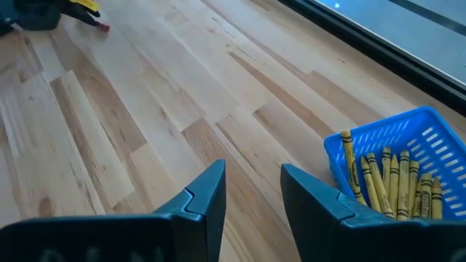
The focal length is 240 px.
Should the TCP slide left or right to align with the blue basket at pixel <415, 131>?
Right, that's it.
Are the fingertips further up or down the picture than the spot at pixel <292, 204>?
In the picture, the fingertips appear further up.
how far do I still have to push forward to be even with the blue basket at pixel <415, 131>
About 13.4 centimeters, forward only.
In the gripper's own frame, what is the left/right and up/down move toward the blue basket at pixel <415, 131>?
Shift 17.5 centimeters right and 3.1 centimeters down.
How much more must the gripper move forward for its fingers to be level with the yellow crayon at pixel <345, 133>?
11.2 centimeters.
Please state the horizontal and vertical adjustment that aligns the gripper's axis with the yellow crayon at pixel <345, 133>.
Go 9.1 centimeters right and 2.5 centimeters down.
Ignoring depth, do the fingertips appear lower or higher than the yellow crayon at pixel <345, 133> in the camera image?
The fingertips are lower in the camera image.
